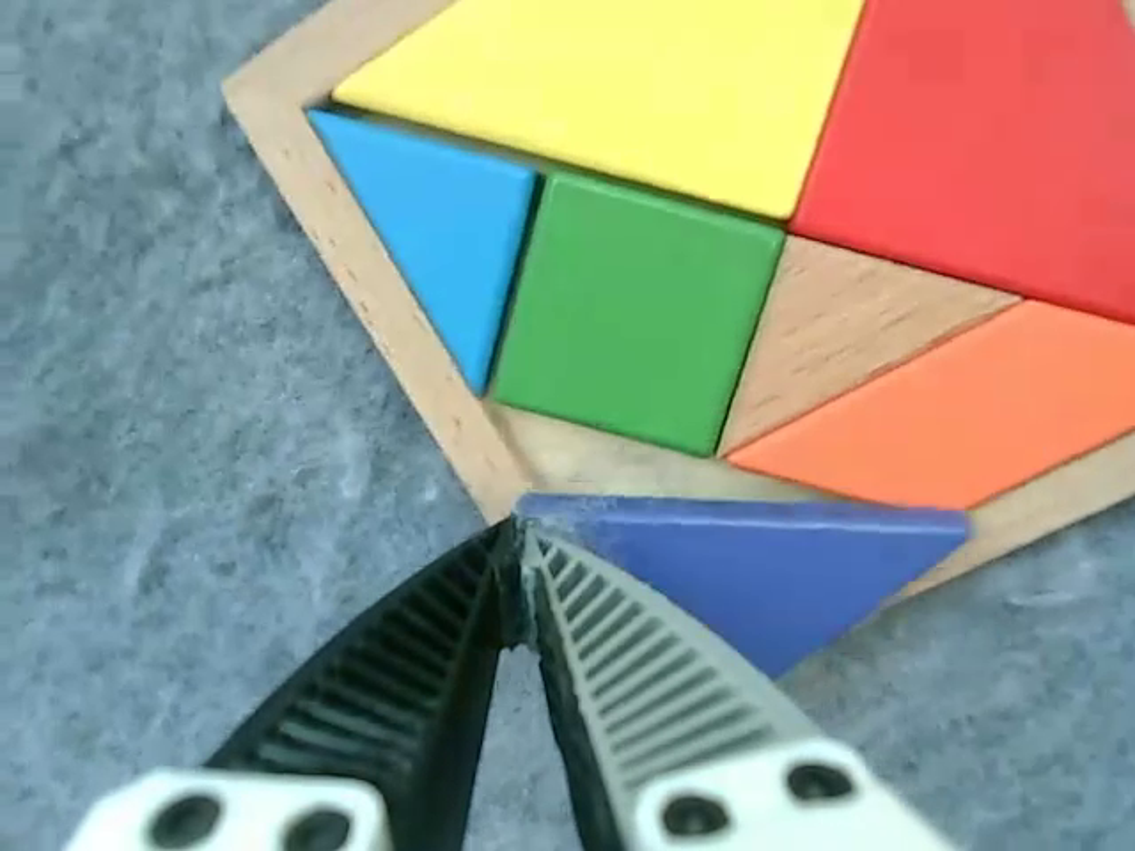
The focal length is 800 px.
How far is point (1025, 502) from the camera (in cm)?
12.3
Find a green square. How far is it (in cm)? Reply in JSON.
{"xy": [637, 307], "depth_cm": 11.9}
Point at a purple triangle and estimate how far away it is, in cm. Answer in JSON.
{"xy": [763, 559], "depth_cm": 12.2}
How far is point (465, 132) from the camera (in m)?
0.116
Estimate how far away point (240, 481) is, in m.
0.141
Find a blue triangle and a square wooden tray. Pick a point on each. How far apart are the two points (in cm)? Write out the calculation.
Blue triangle: at (435, 202), depth ~ 11.8 cm
Square wooden tray: at (382, 311), depth ~ 12.3 cm
Difference in the image plane ~ 1.8 cm
Depth difference = 12.3 - 11.8 = 0.5 cm
Distance = sqrt(difference in the image plane**2 + depth difference**2) = sqrt(1.8**2 + 0.5**2) = 1.9 cm
